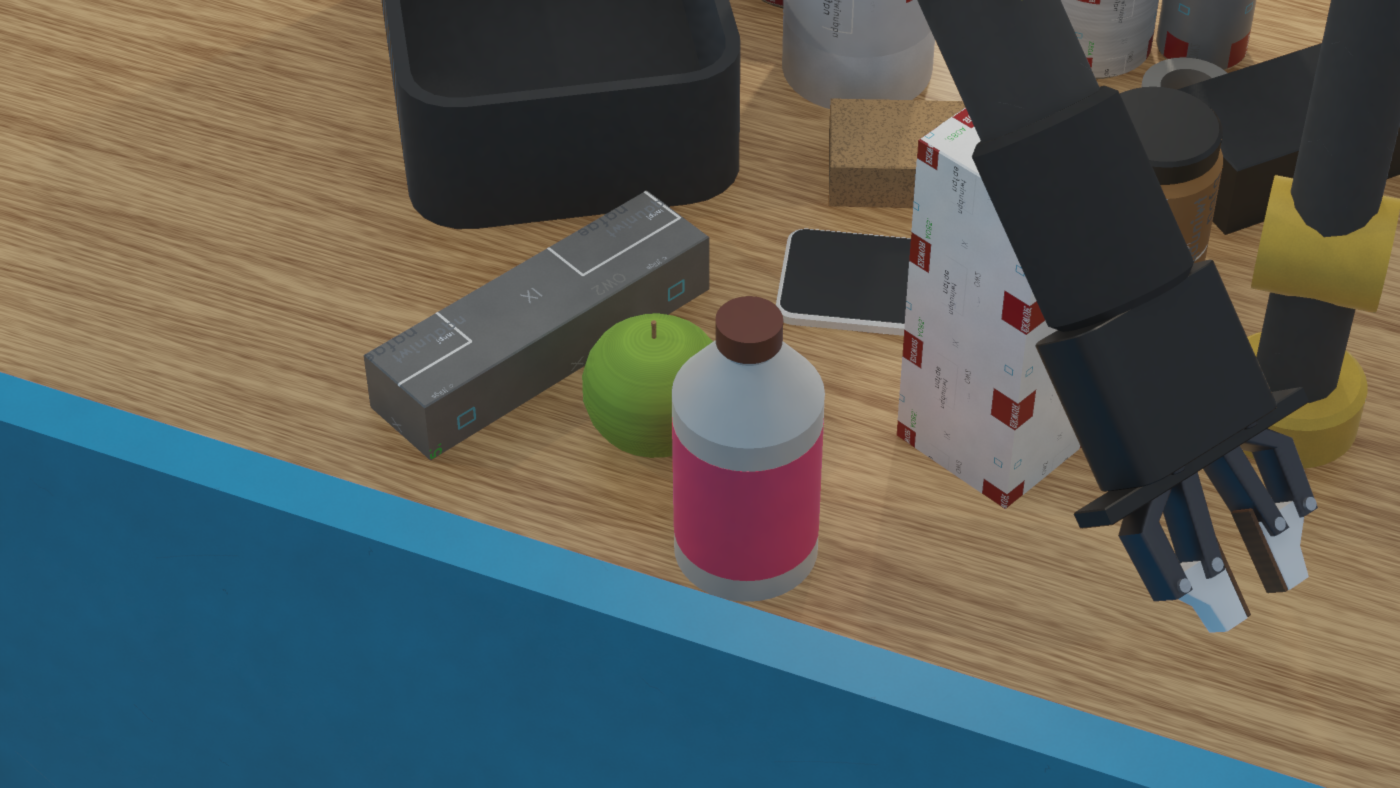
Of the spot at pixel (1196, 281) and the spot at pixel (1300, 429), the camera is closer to the spot at pixel (1196, 281).
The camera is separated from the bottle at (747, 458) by 1.2 meters.
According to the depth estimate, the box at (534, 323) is 1.3 meters from the camera.
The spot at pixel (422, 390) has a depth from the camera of 1.3 meters.
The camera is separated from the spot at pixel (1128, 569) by 1.2 meters.
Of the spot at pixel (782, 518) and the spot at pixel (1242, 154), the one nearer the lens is the spot at pixel (782, 518).
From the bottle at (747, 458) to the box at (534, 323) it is 0.2 meters.
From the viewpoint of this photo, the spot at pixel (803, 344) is 1.3 meters away.
